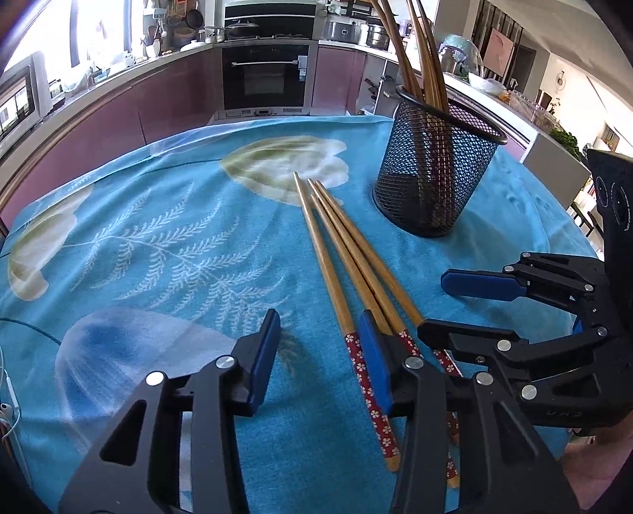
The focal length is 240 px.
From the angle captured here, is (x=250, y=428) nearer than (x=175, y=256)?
Yes

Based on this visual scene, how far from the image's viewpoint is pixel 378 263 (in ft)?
0.499

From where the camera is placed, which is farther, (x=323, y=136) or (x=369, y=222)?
(x=323, y=136)

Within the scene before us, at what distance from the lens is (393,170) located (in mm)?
164

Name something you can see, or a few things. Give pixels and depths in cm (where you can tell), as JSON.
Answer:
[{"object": "oven", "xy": [265, 79], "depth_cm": 165.8}, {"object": "black mesh holder", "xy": [435, 174]}]

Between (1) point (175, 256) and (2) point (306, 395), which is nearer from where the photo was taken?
(2) point (306, 395)

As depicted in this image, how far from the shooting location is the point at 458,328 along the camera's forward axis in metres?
0.099

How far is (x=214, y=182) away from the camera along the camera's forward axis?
0.609ft

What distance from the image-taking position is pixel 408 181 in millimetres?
157

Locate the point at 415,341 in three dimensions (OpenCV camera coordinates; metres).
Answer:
(0.054, 0.048, 0.124)

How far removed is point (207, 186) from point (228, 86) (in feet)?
7.002

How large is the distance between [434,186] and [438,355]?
0.354 feet

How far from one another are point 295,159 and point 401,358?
199mm

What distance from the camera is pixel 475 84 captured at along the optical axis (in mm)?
656

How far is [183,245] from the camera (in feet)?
0.479

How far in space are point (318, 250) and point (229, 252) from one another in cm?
5.6

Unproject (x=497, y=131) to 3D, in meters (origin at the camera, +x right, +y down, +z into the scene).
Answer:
(0.134, -0.093, 0.127)

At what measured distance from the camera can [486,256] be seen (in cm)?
17.2
